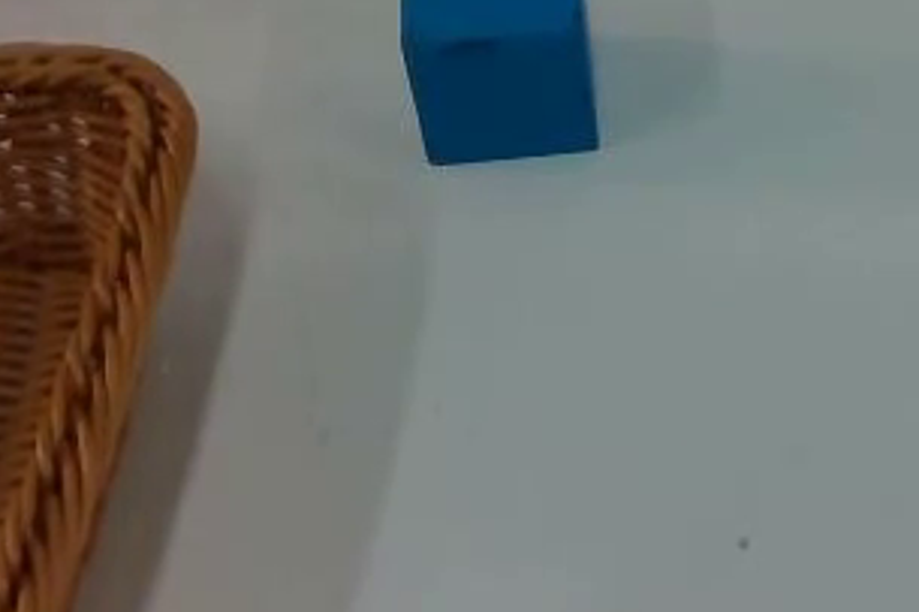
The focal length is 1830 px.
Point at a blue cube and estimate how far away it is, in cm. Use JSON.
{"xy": [498, 37], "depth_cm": 49.4}
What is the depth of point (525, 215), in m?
0.517
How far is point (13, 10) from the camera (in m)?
0.579
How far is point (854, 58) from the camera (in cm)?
55.2
